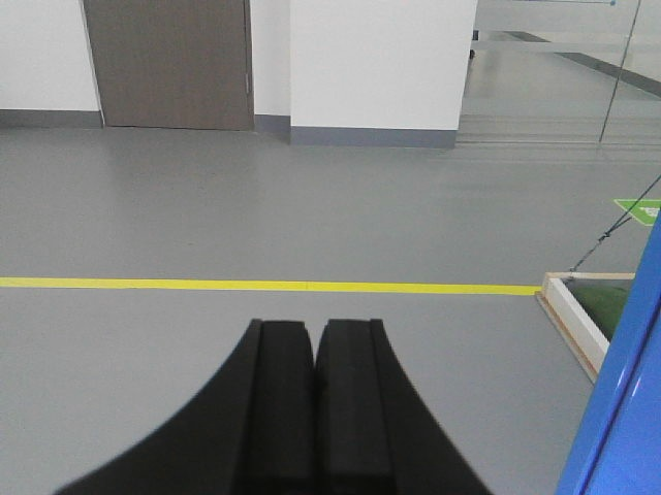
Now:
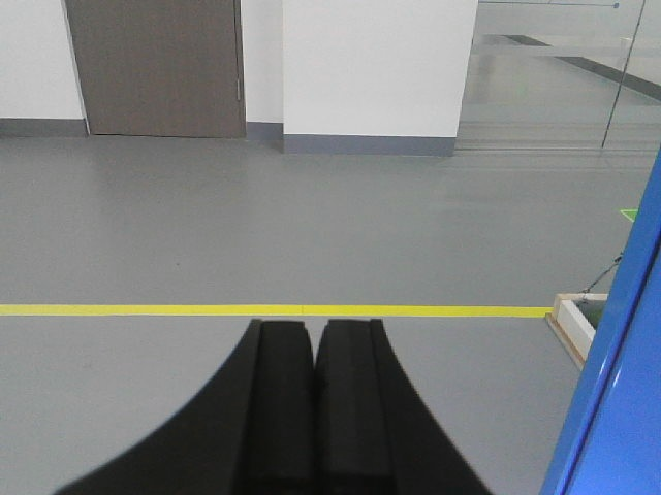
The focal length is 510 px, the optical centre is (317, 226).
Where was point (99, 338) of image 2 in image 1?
[117, 308]
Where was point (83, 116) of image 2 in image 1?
[98, 108]
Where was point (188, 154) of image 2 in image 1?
[199, 144]
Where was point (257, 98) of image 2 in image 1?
[265, 92]
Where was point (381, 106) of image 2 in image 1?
[385, 100]
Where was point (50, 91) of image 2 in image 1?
[67, 83]
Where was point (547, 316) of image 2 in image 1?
[537, 293]
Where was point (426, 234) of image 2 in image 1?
[425, 220]
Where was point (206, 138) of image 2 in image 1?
[216, 130]
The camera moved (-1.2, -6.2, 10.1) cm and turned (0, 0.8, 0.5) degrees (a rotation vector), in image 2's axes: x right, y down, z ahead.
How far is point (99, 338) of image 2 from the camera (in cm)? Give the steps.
Same point in image 1: (117, 308)
Lens distortion: small
Corrected for the turn = (117, 308) rotated by (0, -0.8, -0.5) degrees = (109, 310)
Shift in y = 310 − 338 = -28 px
Pixels from centre = 310 − 226 = 84 px
Depth = (focal length × move down − pixels from centre × move ahead) ÷ shift = (510 × (-6.2) − 84 × 10.1) ÷ (-28) = (-3162 − 848.4) ÷ (-28) = -4010.4 ÷ (-28) = 143.2 cm
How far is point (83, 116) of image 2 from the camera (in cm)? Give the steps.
Same point in image 1: (98, 108)
Lens distortion: small
Corrected for the turn = (98, 108) rotated by (0, -0.8, -0.5) degrees = (88, 109)
Shift in y = 109 − 116 = -7 px, too small to triangulate
Estimated depth ≈ 294.3 cm
